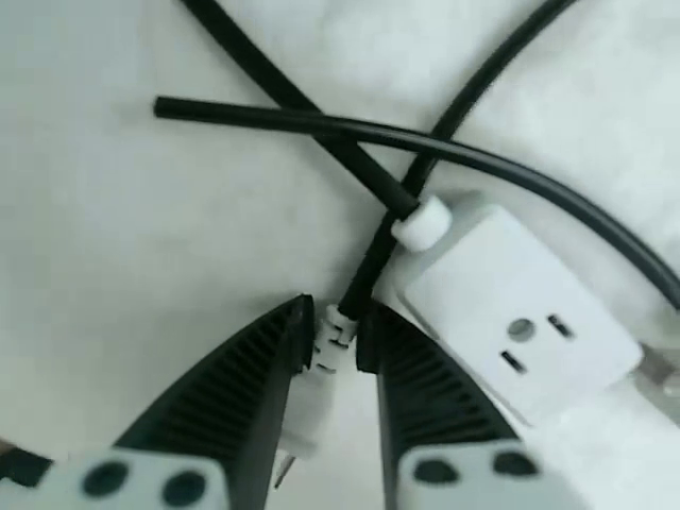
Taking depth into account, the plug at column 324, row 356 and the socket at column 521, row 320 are 2.0 inches apart.
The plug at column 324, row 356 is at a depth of 5.1 inches.
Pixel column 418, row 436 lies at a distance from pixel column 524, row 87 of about 3.1 inches.
